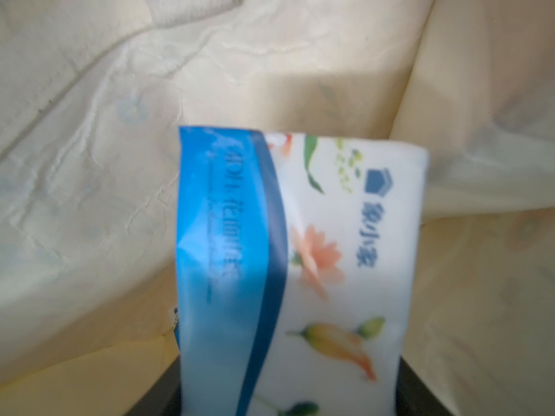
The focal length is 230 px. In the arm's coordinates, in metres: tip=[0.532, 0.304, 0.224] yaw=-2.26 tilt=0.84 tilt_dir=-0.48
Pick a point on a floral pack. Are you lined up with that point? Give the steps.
Floral pack: pixel (299, 210)
Spot straight below the gripper: (290, 337)
Error right in the picture ≈ 0.014 m
Error up in the picture ≈ 0.033 m
Picture right, in the arm's axes = (cos(yaw), sin(yaw)) = (cos(-2.26), sin(-2.26)) = (-0.636, -0.772)
Picture up, in the arm's axes = (-sin(yaw), cos(yaw)) = (0.772, -0.636)
Move = error right × picture right + error up × picture up = 0.014 × (-0.636, -0.772) + 0.033 × (0.772, -0.636) = (0.017, -0.032) m
Target = tip + move = (0.532, 0.304) + (0.017, -0.032) = (0.549, 0.272) m
Length of the move = √(0.017² + (-0.032)²) = 0.036 m
Lined up (within 0.02 m)? 0.036 ≥ 0.02, so no
